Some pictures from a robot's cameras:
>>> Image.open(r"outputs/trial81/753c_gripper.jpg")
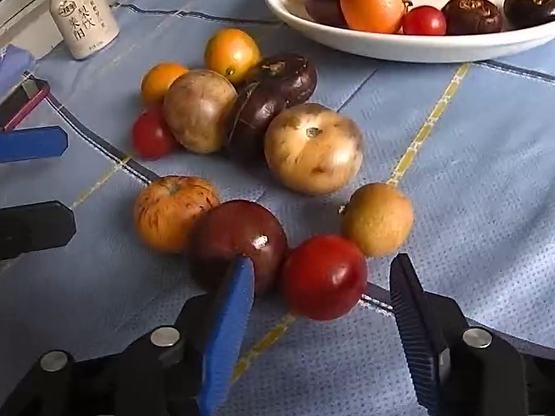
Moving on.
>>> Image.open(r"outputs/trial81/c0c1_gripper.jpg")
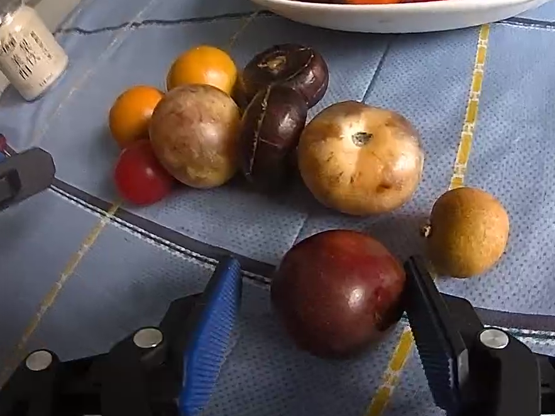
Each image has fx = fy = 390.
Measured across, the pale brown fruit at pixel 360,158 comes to 4cm.
